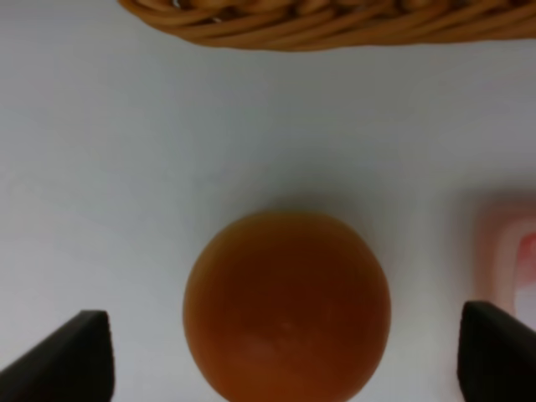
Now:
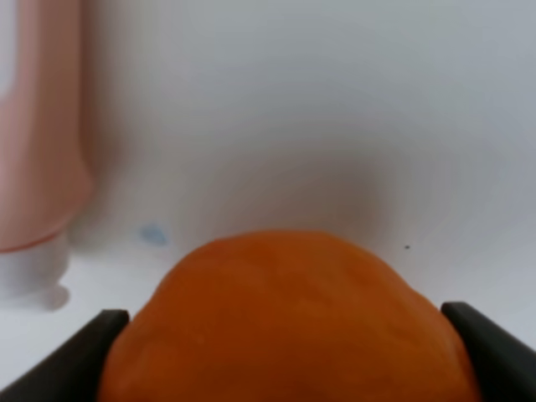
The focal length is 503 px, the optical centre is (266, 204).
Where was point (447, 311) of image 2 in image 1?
on the gripper
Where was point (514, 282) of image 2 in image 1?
out of view
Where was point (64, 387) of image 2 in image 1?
on the gripper
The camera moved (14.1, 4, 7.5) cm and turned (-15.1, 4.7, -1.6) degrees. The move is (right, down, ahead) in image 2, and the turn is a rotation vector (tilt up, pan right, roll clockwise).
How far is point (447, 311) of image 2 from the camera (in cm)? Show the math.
Same point in image 1: it moves with the camera, so can't triangulate
Depth by eye ≈ 11.3 cm
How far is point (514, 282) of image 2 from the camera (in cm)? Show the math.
Same point in image 1: out of view, so can't triangulate
Depth by eye ≈ 18.0 cm
